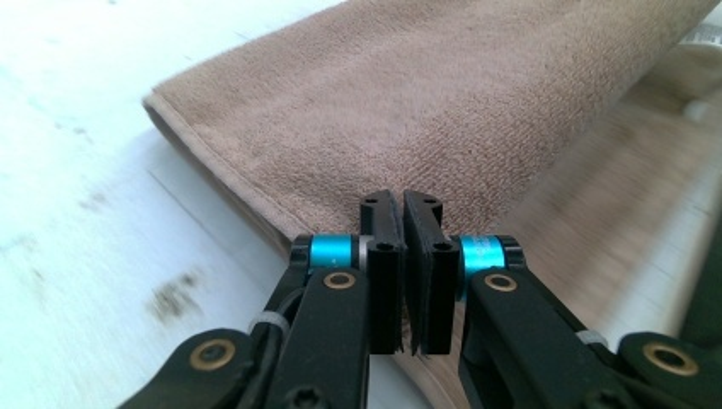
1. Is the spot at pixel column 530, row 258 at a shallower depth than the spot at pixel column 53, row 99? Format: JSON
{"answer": true}
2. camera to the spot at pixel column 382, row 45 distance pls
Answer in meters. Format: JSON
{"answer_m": 0.227}
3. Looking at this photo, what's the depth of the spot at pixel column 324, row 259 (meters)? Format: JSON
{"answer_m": 0.085}
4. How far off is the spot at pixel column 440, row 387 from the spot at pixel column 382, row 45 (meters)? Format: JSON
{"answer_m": 0.190}
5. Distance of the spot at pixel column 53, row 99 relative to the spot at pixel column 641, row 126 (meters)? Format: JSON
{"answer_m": 0.377}
